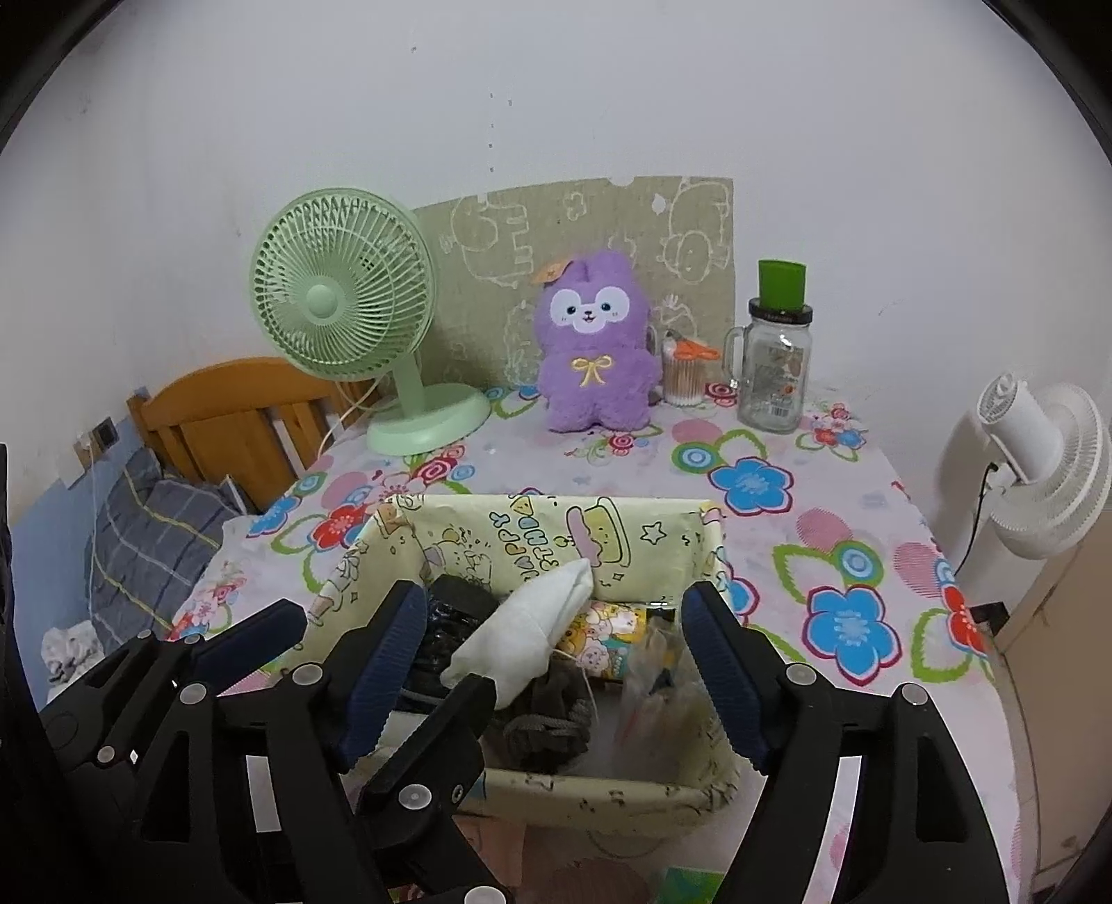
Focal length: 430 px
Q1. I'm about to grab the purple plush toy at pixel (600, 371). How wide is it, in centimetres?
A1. 12.0 cm

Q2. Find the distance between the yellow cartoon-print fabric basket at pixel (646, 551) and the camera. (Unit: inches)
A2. 9.1 in

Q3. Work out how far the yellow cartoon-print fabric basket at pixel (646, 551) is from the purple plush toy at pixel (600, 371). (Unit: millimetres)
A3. 266 mm

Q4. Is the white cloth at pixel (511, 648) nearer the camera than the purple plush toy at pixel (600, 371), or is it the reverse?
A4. The white cloth

